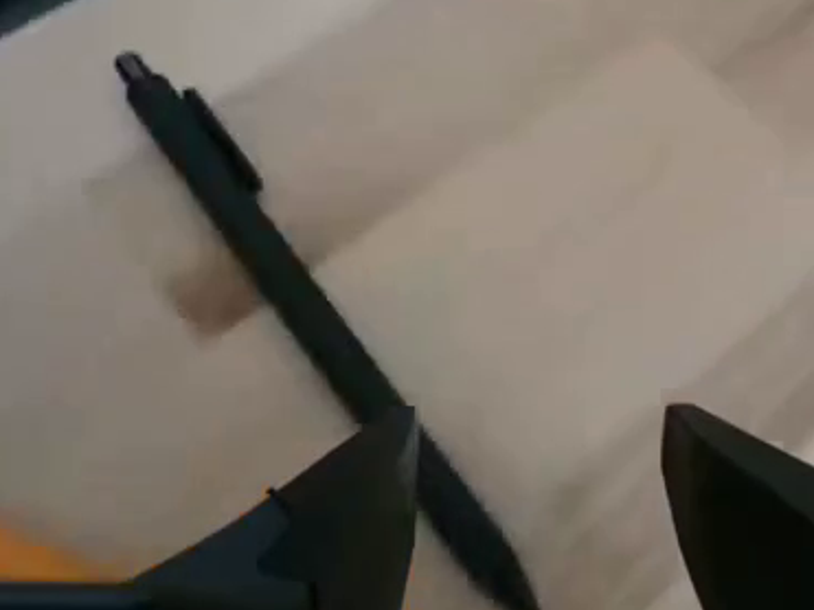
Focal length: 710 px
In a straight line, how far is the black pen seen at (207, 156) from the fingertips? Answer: That's about 8.9 cm.
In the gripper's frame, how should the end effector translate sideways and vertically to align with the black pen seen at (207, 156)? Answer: Move 6.5 cm left and 3.5 cm up.
